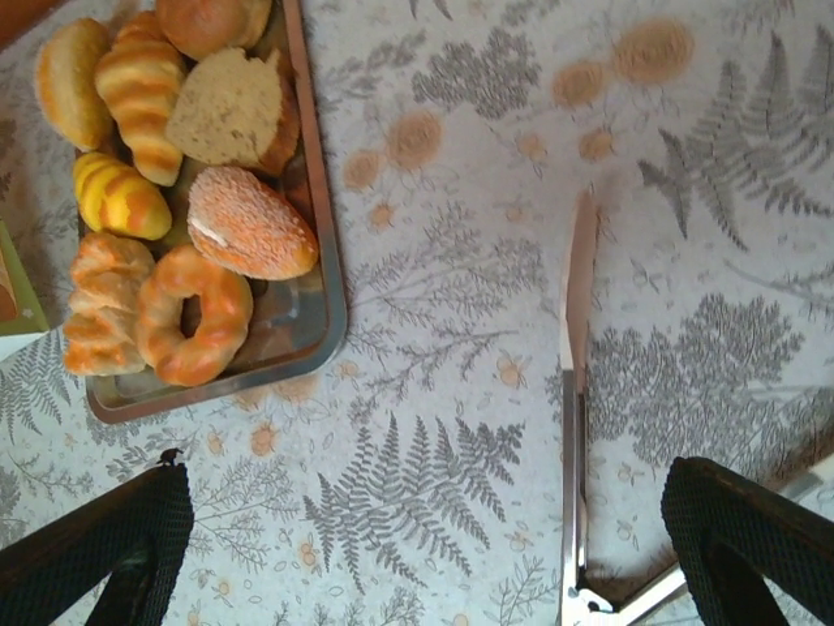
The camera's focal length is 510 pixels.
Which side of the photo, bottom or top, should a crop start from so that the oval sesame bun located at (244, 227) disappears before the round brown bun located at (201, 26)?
bottom

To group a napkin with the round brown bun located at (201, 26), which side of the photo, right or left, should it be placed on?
left

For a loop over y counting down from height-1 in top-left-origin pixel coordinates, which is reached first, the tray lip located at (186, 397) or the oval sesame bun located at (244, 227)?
the tray lip

